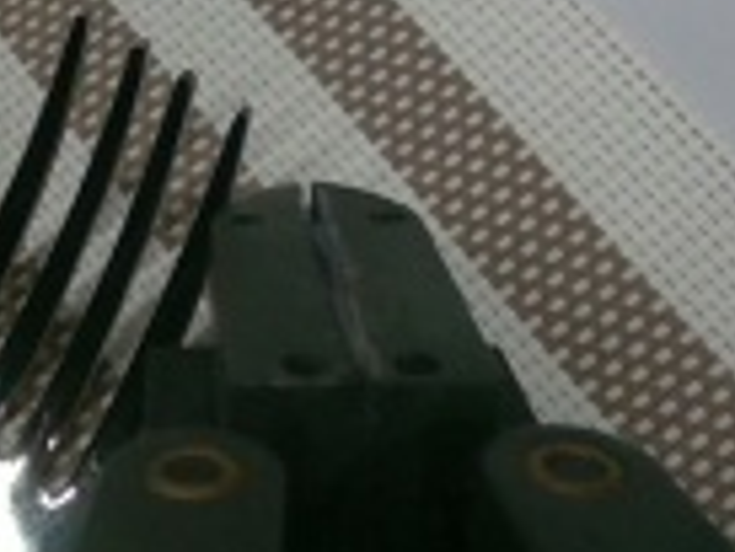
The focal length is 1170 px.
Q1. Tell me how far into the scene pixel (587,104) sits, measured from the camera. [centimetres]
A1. Roughly 12.2cm

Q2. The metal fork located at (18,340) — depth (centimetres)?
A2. Roughly 11.6cm

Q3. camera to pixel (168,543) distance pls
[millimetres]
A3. Roughly 64mm

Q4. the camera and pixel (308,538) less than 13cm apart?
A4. Yes

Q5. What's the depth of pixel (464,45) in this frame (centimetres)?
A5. Roughly 12.4cm

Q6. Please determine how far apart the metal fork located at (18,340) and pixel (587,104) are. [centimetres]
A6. Roughly 6.3cm

